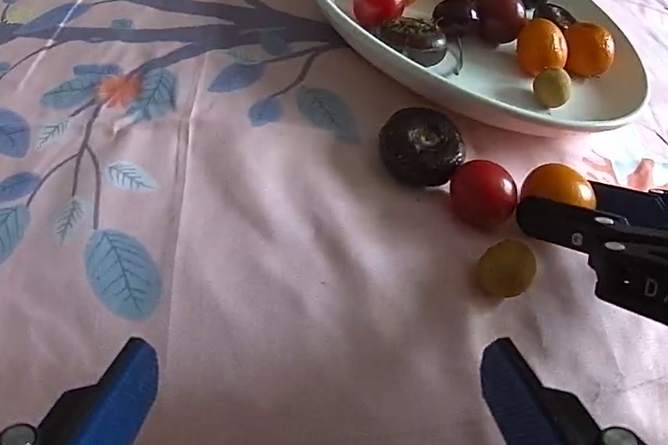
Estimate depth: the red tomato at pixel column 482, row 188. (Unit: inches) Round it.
Depth: 8 inches.
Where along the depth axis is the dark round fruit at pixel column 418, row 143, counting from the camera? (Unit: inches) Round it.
8 inches.
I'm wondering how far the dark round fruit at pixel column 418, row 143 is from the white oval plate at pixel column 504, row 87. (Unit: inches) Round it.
~4 inches
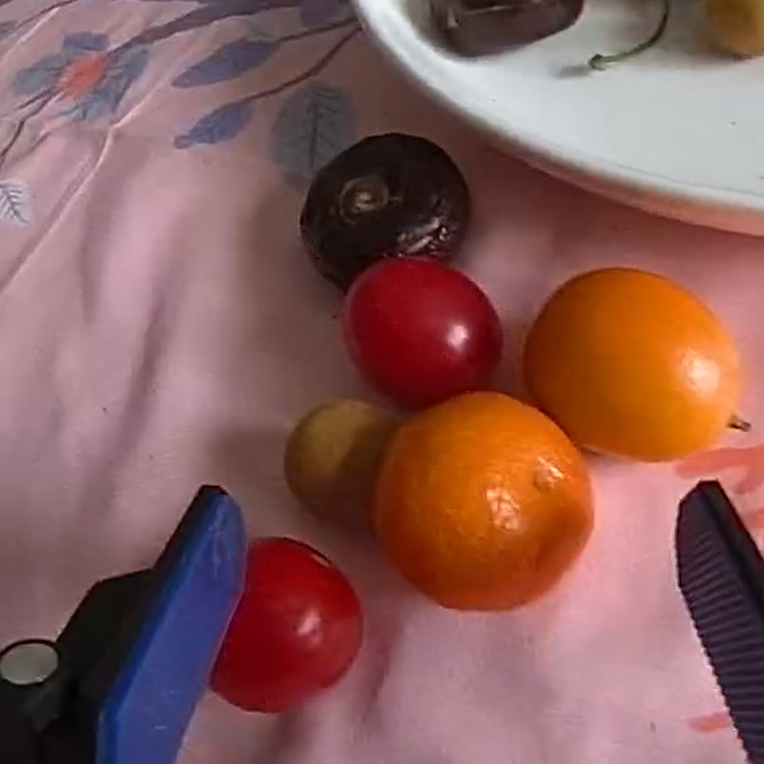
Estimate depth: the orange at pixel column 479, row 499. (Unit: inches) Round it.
Depth: 5 inches.
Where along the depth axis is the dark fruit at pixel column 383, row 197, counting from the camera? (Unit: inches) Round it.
7 inches.
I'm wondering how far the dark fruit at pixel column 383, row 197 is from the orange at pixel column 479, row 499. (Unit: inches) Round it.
~3 inches
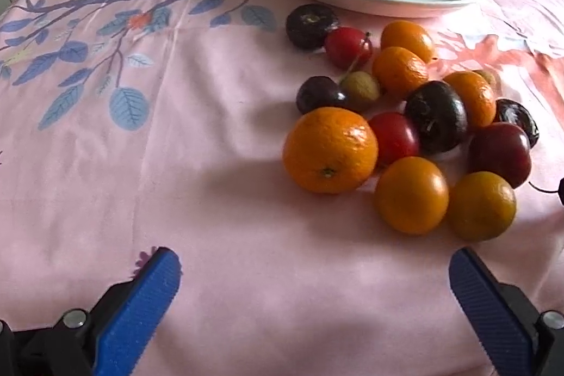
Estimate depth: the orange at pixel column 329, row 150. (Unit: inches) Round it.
Depth: 6 inches.
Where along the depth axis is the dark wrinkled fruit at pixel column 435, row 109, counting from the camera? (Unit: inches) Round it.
7 inches.
